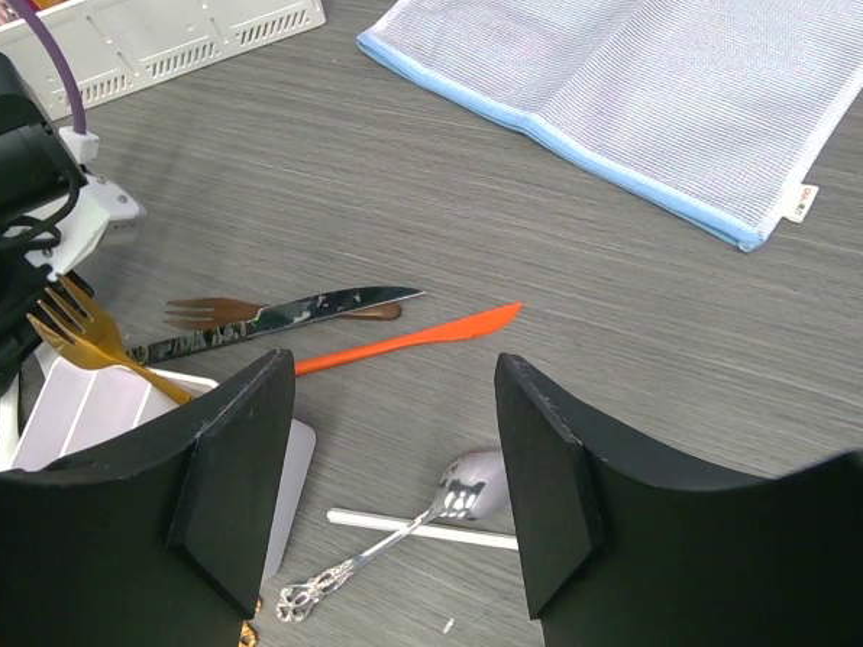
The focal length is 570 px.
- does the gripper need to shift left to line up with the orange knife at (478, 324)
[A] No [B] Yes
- [A]
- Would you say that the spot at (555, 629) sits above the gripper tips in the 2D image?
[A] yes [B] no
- [B]
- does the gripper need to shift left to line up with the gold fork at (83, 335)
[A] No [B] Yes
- [B]
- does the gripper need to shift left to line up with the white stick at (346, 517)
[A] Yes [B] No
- [A]
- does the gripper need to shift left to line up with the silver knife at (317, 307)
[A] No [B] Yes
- [B]
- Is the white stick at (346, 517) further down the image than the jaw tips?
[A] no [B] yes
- [B]
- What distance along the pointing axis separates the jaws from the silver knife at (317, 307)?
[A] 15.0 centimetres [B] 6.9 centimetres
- [A]
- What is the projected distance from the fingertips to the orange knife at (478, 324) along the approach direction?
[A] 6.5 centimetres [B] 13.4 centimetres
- [B]
